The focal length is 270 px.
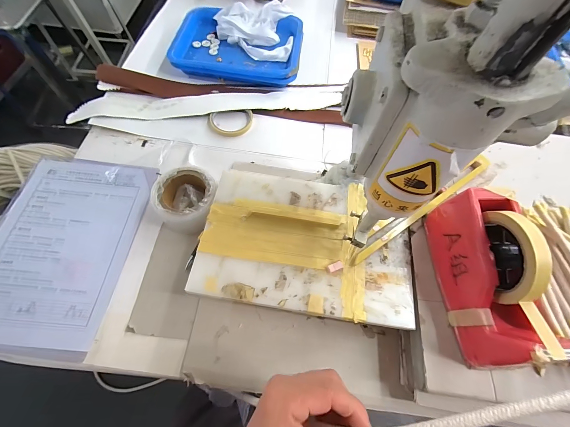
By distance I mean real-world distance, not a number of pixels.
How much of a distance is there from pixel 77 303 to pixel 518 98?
52.2 centimetres

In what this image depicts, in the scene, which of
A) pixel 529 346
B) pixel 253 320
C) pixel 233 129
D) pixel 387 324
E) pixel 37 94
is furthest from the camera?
pixel 37 94

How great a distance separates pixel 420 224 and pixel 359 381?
9.47 inches

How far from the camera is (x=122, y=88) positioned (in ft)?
1.789

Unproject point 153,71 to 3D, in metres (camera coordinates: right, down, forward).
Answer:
(-0.302, -0.326, 0.607)

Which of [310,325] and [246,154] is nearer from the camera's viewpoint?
[310,325]

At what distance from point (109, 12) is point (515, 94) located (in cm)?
188.1

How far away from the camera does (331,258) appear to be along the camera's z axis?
0.375 meters

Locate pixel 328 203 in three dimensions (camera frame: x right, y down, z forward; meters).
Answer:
(0.067, -0.016, 0.413)

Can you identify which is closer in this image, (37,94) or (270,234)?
(270,234)

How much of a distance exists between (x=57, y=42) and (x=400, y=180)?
6.506 feet

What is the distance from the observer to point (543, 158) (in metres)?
0.470

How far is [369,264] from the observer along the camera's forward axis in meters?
0.371

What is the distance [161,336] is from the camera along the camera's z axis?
0.373 meters

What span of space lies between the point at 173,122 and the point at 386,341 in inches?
21.45

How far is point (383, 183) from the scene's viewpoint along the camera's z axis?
230mm

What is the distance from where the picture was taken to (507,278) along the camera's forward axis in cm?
30.1

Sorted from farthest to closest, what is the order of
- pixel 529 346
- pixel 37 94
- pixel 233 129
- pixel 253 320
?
1. pixel 37 94
2. pixel 233 129
3. pixel 253 320
4. pixel 529 346

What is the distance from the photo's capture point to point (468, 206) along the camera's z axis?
323 millimetres

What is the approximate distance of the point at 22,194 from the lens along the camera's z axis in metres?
0.443

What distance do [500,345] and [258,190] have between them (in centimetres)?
34.7

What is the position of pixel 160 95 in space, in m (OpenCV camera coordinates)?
(-0.267, -0.253, 0.569)

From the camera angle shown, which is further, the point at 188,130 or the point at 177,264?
the point at 188,130
